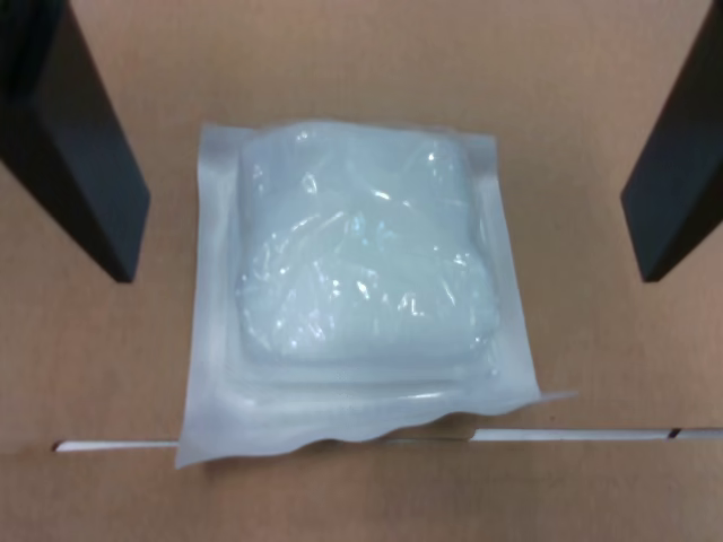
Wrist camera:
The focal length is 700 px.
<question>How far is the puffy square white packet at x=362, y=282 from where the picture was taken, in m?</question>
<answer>0.126m</answer>
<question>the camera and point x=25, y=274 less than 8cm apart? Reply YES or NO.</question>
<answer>NO</answer>
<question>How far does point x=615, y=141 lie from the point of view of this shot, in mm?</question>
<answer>186mm</answer>
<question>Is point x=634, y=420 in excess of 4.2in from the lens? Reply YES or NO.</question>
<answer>YES</answer>
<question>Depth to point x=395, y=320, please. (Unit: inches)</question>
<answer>4.9in</answer>
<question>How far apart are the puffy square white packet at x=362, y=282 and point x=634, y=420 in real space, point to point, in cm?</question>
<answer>6.9cm</answer>
